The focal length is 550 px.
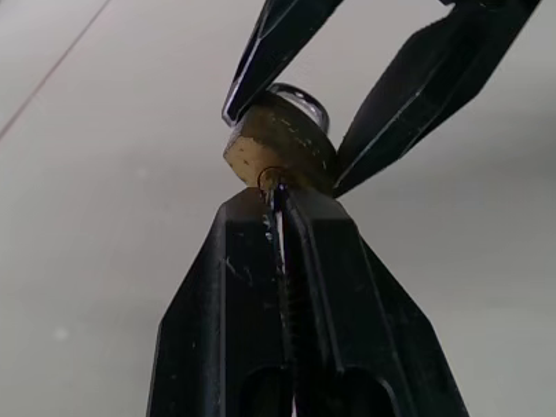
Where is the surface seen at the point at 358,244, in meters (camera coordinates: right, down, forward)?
(0.010, 0.005, 0.074)

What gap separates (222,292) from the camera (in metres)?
0.066

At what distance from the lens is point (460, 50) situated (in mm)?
123

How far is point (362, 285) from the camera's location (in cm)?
6.8

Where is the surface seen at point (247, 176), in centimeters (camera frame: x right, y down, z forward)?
(-0.6, -0.6, 10.9)

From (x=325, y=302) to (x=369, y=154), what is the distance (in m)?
0.060

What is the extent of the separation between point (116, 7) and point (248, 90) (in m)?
0.301

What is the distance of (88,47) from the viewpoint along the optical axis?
0.335m

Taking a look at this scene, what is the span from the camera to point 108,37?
13.44 inches

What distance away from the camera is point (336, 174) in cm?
11.9

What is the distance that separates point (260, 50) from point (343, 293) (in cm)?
6.4

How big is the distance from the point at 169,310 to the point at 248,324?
0.011 meters

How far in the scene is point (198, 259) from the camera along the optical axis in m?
0.074

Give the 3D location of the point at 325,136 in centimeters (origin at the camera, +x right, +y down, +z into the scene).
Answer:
(1.0, -1.6, 11.8)

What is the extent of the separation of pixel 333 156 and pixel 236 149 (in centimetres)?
2.4

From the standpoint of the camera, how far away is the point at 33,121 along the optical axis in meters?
0.285

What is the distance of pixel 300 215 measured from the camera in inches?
3.11
